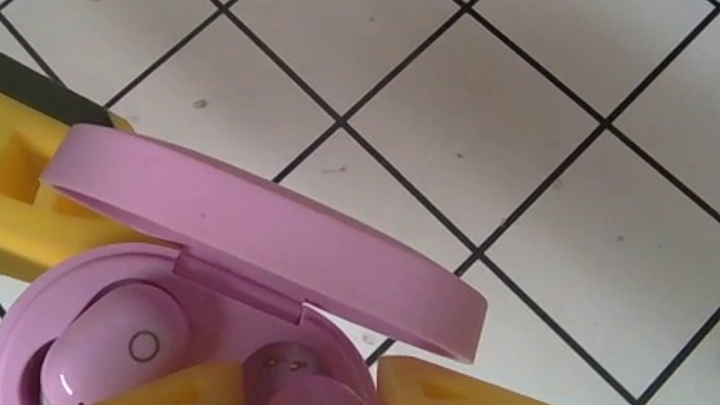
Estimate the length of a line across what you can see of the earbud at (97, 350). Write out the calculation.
Real size ≈ 2.0 cm
Edges: (40, 376), (182, 313)
Size in the image = √((182 - 40)² + (376 - 313)²) = 155 px
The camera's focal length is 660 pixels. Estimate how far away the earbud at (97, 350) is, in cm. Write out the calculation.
Depth = focal length · real size / size in the image = 660 · 2.0 / 155 = 8.5 cm
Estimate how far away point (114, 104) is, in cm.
37.7
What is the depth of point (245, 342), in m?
0.099
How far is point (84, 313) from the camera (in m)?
0.092
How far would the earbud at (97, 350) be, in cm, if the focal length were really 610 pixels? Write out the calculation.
Depth = focal length · real size / size in the image = 610 · 2.0 / 155 = 7.9 cm
